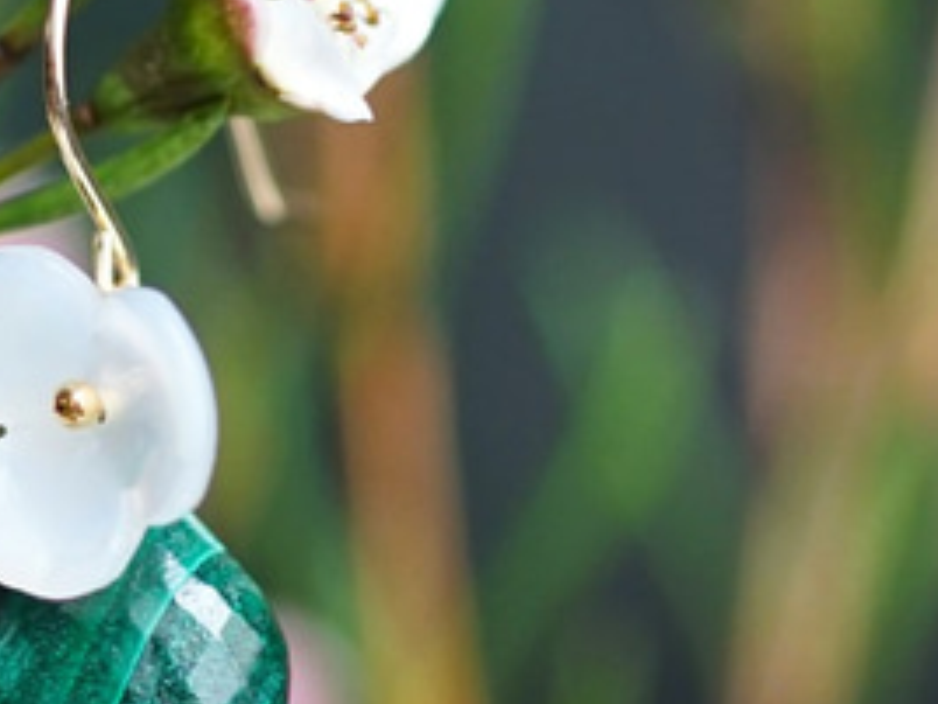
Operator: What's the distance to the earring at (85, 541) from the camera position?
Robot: 0.136 m
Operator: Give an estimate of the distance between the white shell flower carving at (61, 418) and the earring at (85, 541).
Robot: 0.004 m
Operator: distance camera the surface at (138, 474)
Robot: 0.135 m
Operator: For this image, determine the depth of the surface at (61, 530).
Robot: 0.136 m
